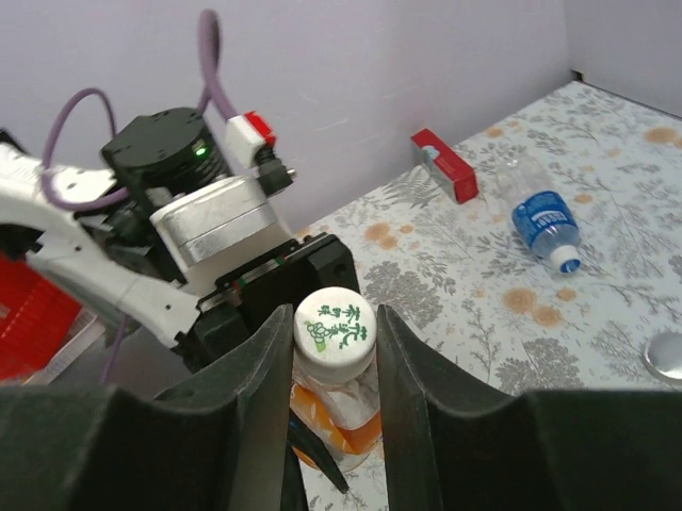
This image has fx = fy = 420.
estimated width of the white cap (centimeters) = 2
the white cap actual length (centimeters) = 3
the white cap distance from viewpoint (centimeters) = 13
